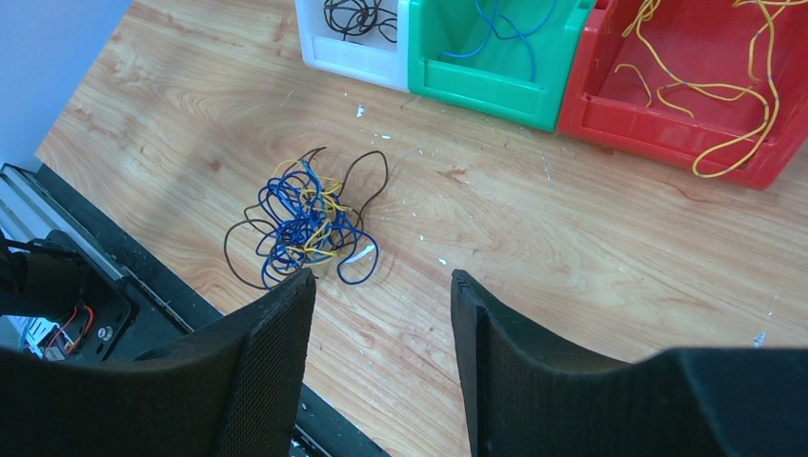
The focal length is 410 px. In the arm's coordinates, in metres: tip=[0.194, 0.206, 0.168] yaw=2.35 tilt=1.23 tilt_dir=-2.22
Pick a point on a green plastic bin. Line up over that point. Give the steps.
Green plastic bin: at (480, 83)
Going straight down, the gripper lands at: (473, 324)
Error right in the picture: about 0.024 m
Error up in the picture: about 0.163 m
Picture right, in the arm's axes = (cos(yaw), sin(yaw)) = (cos(2.35), sin(2.35)) = (-0.703, 0.711)
Picture up, in the arm's axes = (-sin(yaw), cos(yaw)) = (-0.711, -0.703)
Move = error right * picture right + error up * picture up = 0.024 * (-0.703, 0.711) + 0.163 * (-0.711, -0.703) = (-0.133, -0.098) m
Target = tip + move = (0.194, 0.206) + (-0.133, -0.098) = (0.061, 0.108) m
Distance to move = sqrt((-0.133)^2 + (-0.098)^2) = 0.165 m
Lined up to begin with (within 0.02 m)? 0.165 >= 0.02, so no
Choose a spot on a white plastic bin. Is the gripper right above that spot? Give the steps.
White plastic bin: at (363, 57)
Going straight down, the gripper lands at: (473, 324)
Error right in the picture: about -0.072 m
Error up in the picture: about 0.216 m
Picture right, in the arm's axes = (cos(yaw), sin(yaw)) = (cos(2.35), sin(2.35)) = (-0.703, 0.711)
Picture up, in the arm's axes = (-sin(yaw), cos(yaw)) = (-0.711, -0.703)
Move = error right * picture right + error up * picture up = -0.072 * (-0.703, 0.711) + 0.216 * (-0.711, -0.703) = (-0.103, -0.203) m
Target = tip + move = (0.194, 0.206) + (-0.103, -0.203) = (0.091, 0.003) m
Distance to move = sqrt((-0.103)^2 + (-0.203)^2) = 0.228 m
Lined up (within 0.02 m)? 0.228 >= 0.02, so no
